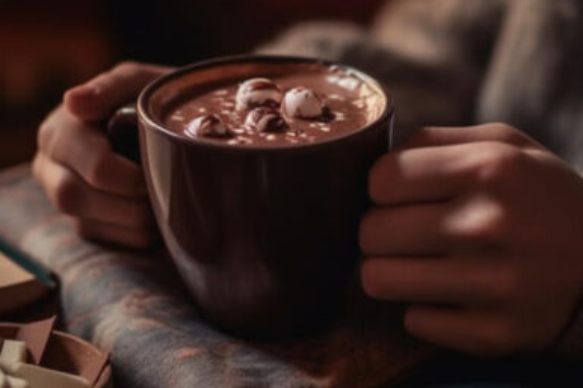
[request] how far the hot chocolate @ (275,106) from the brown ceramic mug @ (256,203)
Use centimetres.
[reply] 5.4 centimetres
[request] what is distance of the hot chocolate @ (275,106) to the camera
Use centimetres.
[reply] 65.0 centimetres
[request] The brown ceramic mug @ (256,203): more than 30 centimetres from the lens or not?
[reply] Yes
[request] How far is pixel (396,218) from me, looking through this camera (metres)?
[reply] 0.631 metres
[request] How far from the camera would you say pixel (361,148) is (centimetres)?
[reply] 62.2 centimetres
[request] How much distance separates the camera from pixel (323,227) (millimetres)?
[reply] 629 millimetres
